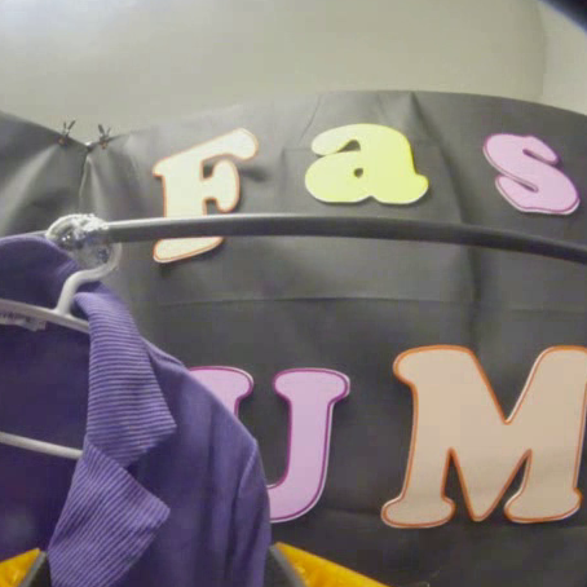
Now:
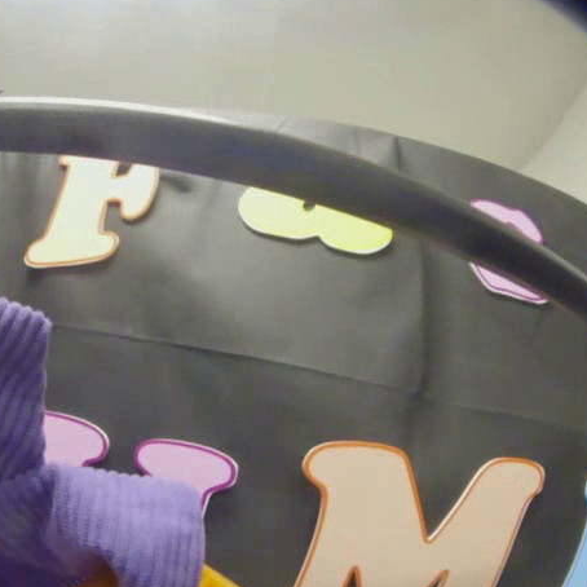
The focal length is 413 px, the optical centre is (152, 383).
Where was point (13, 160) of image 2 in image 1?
[110, 175]
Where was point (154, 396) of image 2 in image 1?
[277, 339]
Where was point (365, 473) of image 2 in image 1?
[442, 371]
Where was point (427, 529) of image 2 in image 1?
[503, 413]
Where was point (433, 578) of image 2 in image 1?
[520, 458]
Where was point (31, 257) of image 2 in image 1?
[159, 255]
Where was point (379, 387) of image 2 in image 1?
[444, 303]
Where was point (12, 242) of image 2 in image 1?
[138, 245]
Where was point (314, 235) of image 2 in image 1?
[369, 196]
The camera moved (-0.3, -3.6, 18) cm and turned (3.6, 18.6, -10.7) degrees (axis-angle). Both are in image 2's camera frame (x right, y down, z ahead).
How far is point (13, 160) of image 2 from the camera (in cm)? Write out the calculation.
Match in image 1: (110, 175)
Lens distortion: too large to triangulate
Depth ≈ 79.3 cm
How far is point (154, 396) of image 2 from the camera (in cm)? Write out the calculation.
Match in image 1: (277, 339)
Lens distortion: too large to triangulate
Depth ≈ 49.3 cm
